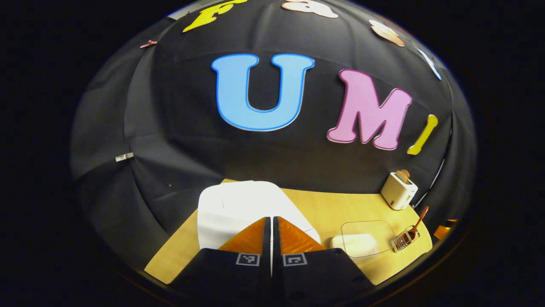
Q: nearer the camera? the surface at <285, 143> or the surface at <225, 249>
A: I'd say the surface at <225, 249>.
Q: How far back from the lens is the surface at <367, 152>? No need to be exact.
A: It's 471mm away.
Q: what depth is the surface at <216, 72> at
No need to be exact.
A: Its depth is about 348mm.
Q: What's the depth of the surface at <273, 75> in this frame? No need to be exact.
A: 351mm or so.
Q: Please tell me the depth of the surface at <224, 171> as seen from the camera. No need to be exact.
A: Maybe 623mm.
Q: what depth is the surface at <376, 178> at
No need to be exact.
A: I'd say 564mm.
Q: How far would I have to move to get from the surface at <225, 249> to the surface at <224, 171> in a straight line? No need to be exact.
A: roughly 579mm
